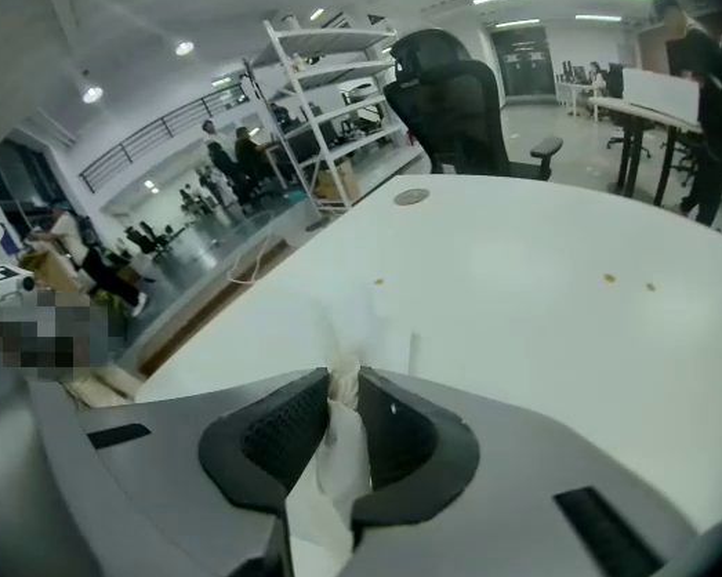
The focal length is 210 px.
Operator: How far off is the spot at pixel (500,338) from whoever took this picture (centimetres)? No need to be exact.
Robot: The spot at pixel (500,338) lies at roughly 13 centimetres from the camera.
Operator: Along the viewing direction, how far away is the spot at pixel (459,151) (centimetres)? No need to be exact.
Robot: The depth of the spot at pixel (459,151) is 66 centimetres.
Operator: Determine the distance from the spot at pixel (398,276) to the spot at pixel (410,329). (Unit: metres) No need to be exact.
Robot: The segment joining the spot at pixel (398,276) and the spot at pixel (410,329) has a length of 0.06 metres.
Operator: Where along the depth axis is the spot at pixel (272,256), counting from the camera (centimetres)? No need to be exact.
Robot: From where the picture was taken, the spot at pixel (272,256) is about 184 centimetres away.
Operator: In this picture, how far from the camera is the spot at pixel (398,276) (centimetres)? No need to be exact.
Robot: The distance from the camera to the spot at pixel (398,276) is 20 centimetres.
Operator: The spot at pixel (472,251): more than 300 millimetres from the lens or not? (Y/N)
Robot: N.
